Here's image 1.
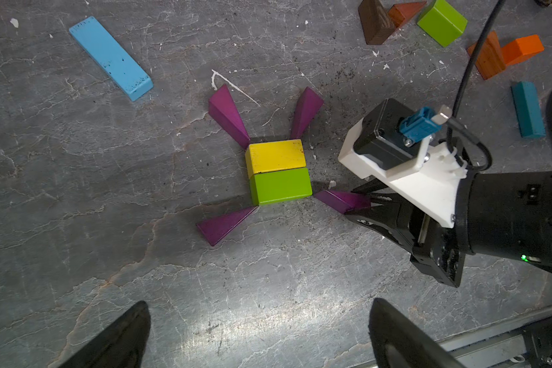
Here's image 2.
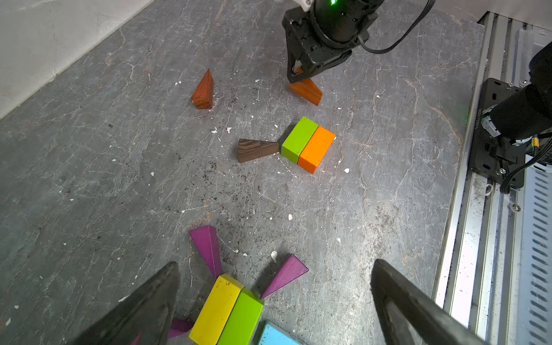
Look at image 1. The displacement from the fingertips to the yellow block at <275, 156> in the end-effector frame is 0.6 inches right, 0.5 inches up and 6.3 inches forward.
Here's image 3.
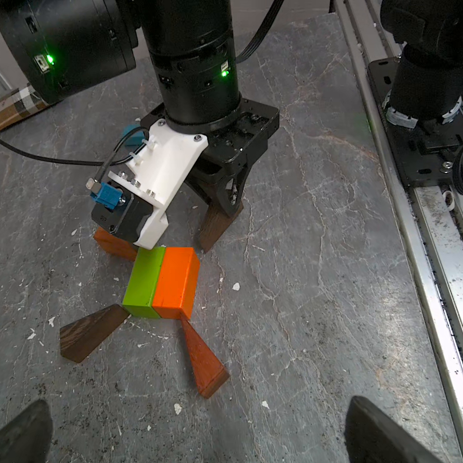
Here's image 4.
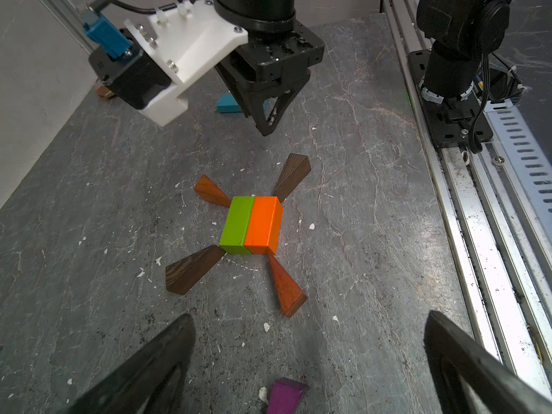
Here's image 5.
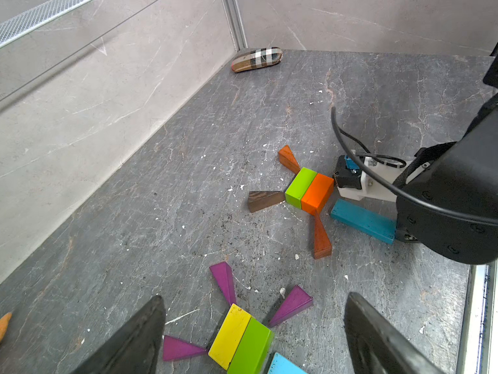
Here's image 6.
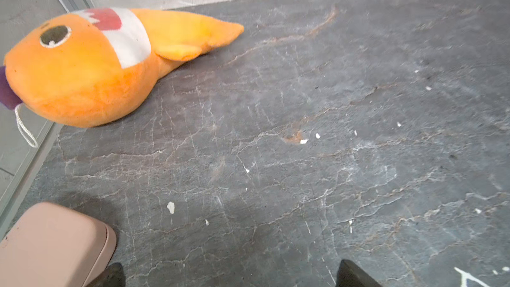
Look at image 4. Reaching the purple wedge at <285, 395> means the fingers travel 0.8 inches left, 5.1 inches down and 1.4 inches forward.
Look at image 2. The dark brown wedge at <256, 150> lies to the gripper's left.
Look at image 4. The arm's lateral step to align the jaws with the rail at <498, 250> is 7.9 inches right.
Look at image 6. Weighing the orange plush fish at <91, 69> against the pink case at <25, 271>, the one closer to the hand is the pink case.
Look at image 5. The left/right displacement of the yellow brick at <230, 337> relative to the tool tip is 1.2 inches left.
